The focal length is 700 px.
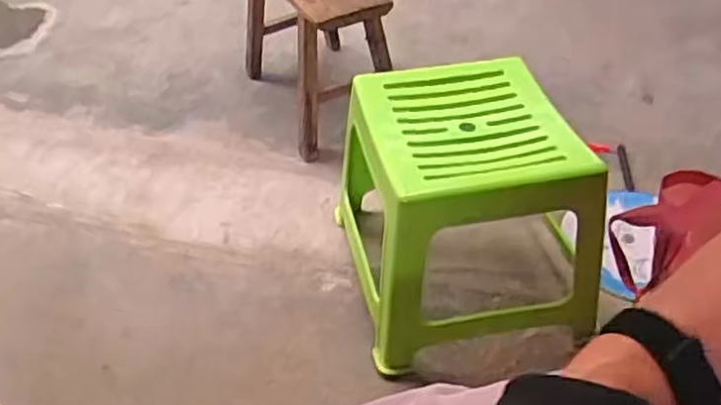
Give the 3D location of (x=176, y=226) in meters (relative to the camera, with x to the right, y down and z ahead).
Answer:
(-0.297, 0.037, 1.128)

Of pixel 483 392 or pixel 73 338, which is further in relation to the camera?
pixel 73 338

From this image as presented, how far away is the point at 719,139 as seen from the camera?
127.0cm

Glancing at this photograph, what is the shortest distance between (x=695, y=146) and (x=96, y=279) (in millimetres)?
1036

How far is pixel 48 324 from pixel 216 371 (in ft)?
0.837

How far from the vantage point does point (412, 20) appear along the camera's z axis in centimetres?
156.4

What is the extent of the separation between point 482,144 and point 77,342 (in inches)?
23.93

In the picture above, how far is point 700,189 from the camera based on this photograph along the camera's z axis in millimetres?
738

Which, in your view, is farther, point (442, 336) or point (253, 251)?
point (253, 251)

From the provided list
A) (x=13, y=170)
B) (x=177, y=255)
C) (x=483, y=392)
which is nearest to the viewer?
(x=483, y=392)

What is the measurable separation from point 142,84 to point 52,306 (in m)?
0.582

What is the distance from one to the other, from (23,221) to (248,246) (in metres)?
0.382

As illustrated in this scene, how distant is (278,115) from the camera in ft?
4.471

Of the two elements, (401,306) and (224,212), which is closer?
(401,306)

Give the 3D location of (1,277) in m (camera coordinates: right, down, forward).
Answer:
(-0.542, 0.113, 1.053)

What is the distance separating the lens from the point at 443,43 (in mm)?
1555

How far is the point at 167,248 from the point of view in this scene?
1094mm

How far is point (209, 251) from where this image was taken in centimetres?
108.9

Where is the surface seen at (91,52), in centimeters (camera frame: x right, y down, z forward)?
(-58.4, -32.5, 148.8)

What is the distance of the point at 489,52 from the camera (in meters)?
1.563

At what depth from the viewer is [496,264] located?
107.7 cm

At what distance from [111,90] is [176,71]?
156mm

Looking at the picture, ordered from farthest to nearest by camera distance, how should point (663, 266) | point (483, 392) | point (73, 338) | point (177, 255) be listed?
point (177, 255) → point (73, 338) → point (663, 266) → point (483, 392)
